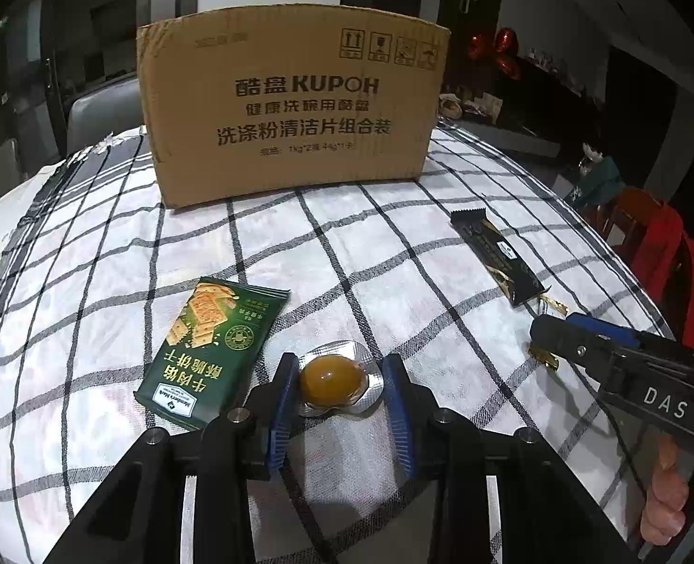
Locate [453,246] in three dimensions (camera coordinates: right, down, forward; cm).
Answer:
(7.9, -2.6, 20.4)

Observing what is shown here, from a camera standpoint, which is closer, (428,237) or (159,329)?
(159,329)

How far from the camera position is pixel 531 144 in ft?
7.562

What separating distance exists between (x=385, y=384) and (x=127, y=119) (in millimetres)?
638

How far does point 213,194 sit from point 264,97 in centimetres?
8.4

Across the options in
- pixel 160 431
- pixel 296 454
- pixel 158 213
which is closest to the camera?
pixel 160 431

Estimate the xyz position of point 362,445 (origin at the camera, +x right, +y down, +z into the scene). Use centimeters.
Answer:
(0.7, 6.8, 10.8)

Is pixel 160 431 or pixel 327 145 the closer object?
pixel 160 431

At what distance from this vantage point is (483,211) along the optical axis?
223 mm

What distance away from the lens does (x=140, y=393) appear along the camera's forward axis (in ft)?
0.321

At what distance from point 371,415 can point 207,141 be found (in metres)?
0.197

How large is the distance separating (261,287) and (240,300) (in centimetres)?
2.1

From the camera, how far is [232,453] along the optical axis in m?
0.060

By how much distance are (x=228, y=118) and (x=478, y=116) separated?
245.3 cm

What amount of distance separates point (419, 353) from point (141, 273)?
0.178 meters

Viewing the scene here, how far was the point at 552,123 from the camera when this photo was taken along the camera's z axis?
2312 millimetres

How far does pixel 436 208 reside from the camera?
237mm

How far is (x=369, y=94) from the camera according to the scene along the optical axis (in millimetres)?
183

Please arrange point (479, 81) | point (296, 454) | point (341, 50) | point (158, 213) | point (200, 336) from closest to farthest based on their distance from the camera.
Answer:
1. point (296, 454)
2. point (200, 336)
3. point (341, 50)
4. point (158, 213)
5. point (479, 81)

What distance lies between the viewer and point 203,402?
10.1 centimetres

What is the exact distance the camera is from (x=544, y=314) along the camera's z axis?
5.13 inches

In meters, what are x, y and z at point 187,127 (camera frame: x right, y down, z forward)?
(-0.107, -0.106, 0.155)

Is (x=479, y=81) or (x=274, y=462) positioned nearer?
(x=274, y=462)
